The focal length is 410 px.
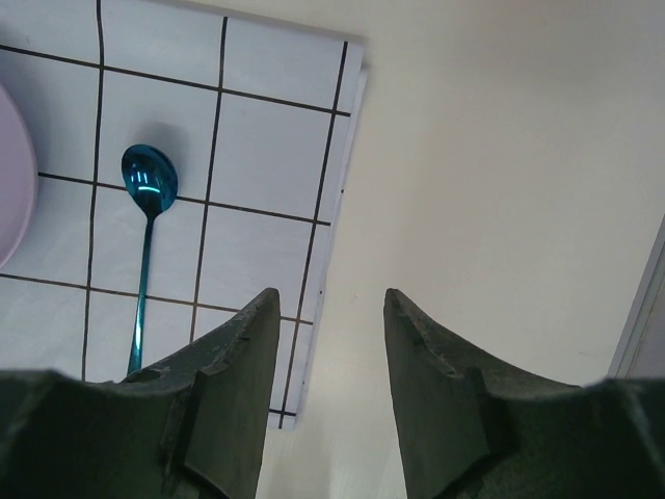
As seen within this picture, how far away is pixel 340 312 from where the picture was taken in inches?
13.05

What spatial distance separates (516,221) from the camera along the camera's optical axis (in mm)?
324

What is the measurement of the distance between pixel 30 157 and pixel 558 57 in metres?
0.38

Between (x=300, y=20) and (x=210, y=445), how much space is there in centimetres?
29.2

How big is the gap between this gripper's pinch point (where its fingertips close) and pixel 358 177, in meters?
0.18

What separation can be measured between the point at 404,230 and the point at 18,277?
0.30 meters

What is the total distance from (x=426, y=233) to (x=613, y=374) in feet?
0.72

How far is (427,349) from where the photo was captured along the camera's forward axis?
3.49 inches

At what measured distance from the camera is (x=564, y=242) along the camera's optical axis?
330 millimetres

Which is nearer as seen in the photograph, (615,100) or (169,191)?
(169,191)

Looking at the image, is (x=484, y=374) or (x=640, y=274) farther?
(x=640, y=274)

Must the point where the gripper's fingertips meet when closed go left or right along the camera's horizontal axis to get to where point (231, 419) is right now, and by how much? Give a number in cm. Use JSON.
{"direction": "left", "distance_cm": 1.8}

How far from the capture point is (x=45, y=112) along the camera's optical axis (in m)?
0.28

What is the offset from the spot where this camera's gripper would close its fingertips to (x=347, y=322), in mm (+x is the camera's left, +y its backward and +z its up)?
(-12, -185, -43)

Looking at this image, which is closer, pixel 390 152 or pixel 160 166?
pixel 160 166

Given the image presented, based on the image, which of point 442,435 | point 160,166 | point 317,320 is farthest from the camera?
point 317,320

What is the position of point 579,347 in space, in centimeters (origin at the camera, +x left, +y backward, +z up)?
(-21.3, -35.2, -8.6)

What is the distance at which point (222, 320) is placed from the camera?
32.6cm

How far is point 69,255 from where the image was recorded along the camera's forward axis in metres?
0.31

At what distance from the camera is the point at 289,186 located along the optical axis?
0.31 metres

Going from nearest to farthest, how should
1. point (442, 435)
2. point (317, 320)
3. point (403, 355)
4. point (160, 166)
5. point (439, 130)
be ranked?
point (442, 435)
point (403, 355)
point (160, 166)
point (439, 130)
point (317, 320)

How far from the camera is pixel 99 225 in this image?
30.5 centimetres

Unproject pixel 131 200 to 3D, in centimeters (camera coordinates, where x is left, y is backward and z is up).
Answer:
(15.3, -30.2, 3.7)

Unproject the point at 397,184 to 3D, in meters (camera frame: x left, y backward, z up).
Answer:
(-0.047, -0.312, 0.050)

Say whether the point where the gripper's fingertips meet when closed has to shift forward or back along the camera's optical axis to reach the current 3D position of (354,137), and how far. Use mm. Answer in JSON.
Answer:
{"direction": "forward", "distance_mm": 153}

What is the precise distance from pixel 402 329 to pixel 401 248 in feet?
0.72

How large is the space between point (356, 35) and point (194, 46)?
114 mm
